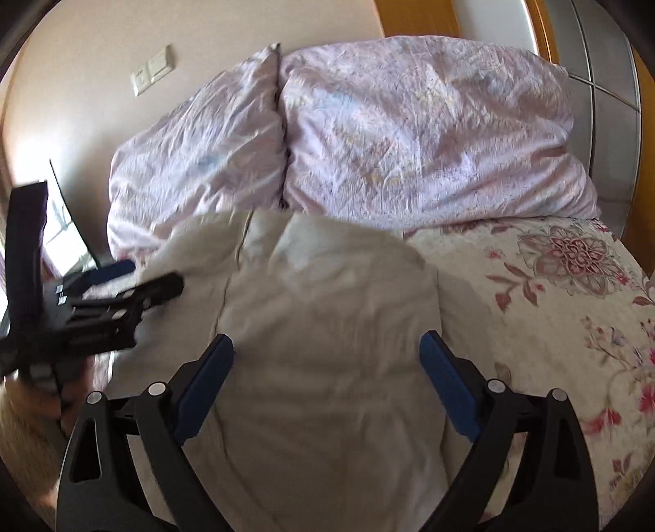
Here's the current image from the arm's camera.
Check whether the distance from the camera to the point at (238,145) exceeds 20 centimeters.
Yep
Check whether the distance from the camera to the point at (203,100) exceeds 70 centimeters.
Nope
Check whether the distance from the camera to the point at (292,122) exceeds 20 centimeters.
Yep
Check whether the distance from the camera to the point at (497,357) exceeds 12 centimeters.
Yep
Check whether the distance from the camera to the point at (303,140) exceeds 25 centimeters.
Yep
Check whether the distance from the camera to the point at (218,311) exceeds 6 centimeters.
Yep
